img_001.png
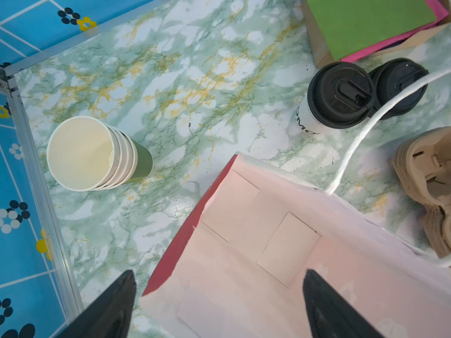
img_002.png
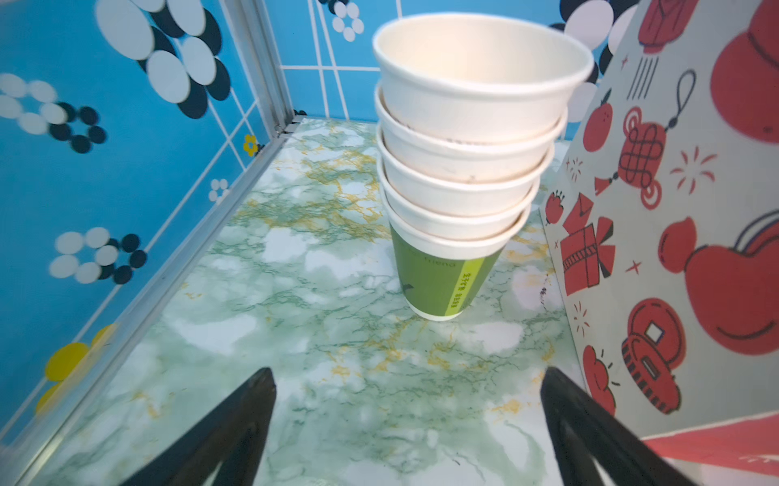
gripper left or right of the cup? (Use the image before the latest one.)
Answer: right
